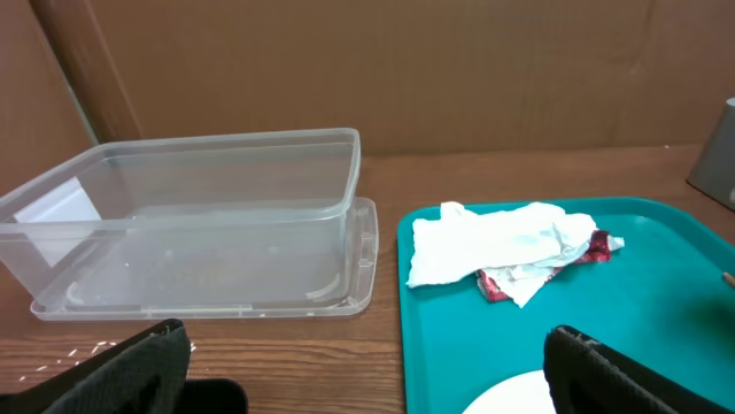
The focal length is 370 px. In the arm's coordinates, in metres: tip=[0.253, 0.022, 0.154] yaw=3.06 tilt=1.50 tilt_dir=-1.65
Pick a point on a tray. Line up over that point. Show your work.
Tray: at (649, 300)
Going straight down, the gripper lands: below the picture
Error right in the picture ≈ 0.224 m
Error up in the picture ≈ 0.161 m
Picture right, in the arm's axes = (cos(yaw), sin(yaw)) = (cos(3.06), sin(3.06)) = (-0.997, 0.082)
Picture up, in the arm's axes = (-sin(yaw), cos(yaw)) = (-0.082, -0.997)
Move = error right · picture right + error up · picture up = 0.224 · (-0.997, 0.082) + 0.161 · (-0.082, -0.997) = (-0.237, -0.142) m
Goal = tip + move = (0.253, 0.022) + (-0.237, -0.142) = (0.016, -0.120) m
Length of the move = √((-0.237)² + (-0.142)²) = 0.276 m
Lined up before moving (within 0.02 m)? 0.276 ≥ 0.02, so no
